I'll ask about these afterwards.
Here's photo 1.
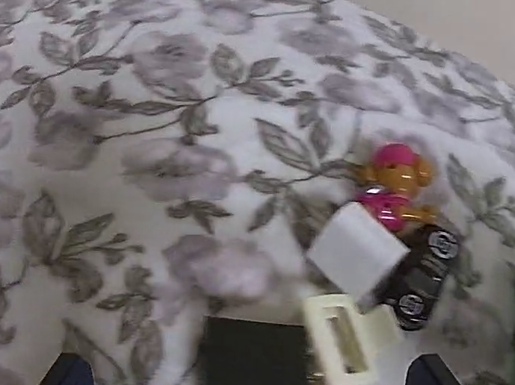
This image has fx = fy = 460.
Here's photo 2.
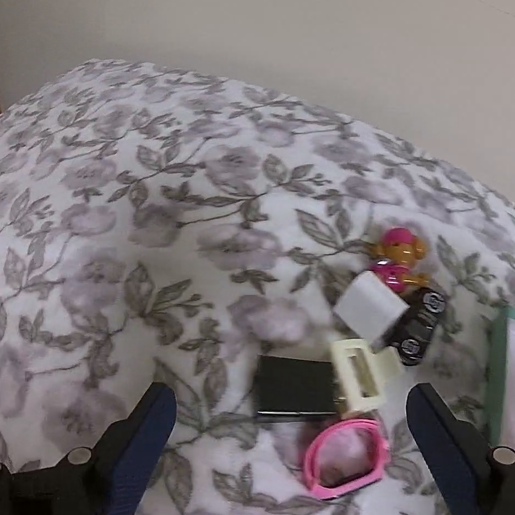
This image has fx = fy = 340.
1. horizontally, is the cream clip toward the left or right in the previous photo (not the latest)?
Right.
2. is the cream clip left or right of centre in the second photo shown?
Right.
